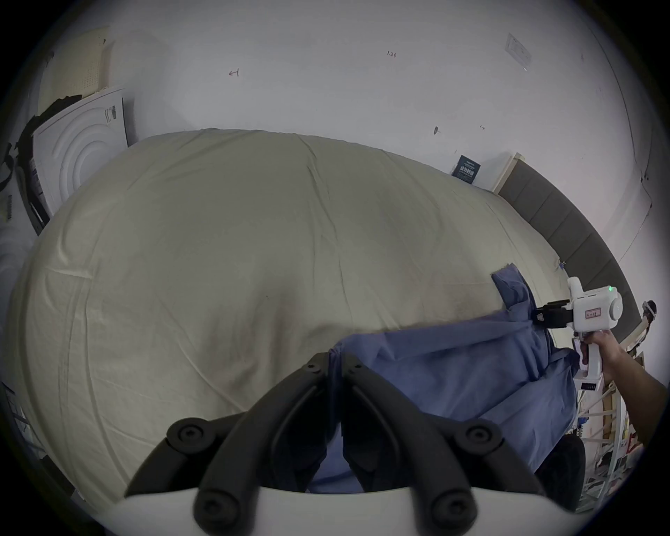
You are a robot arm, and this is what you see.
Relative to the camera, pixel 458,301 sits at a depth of 0.262 m.
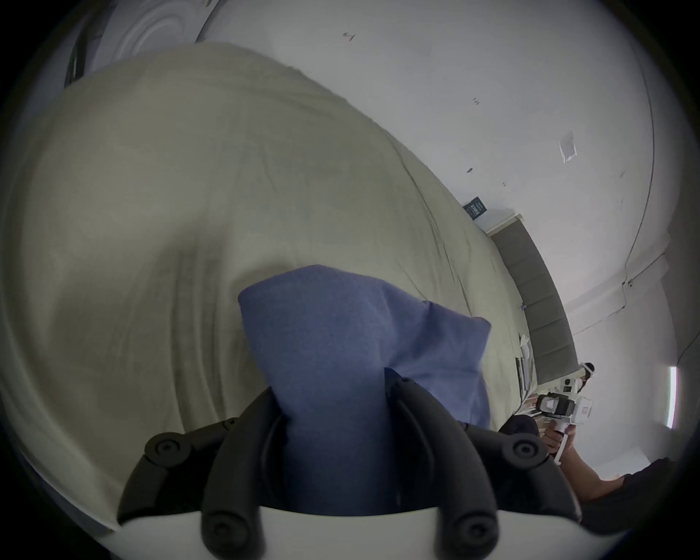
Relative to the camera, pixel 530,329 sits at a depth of 0.919 m.
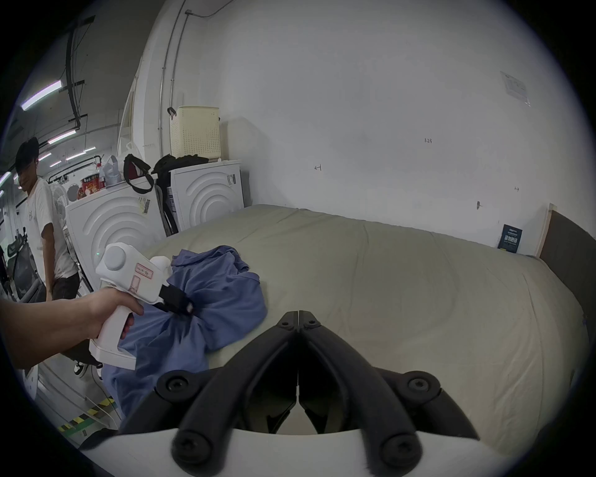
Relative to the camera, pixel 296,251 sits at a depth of 0.593 m.
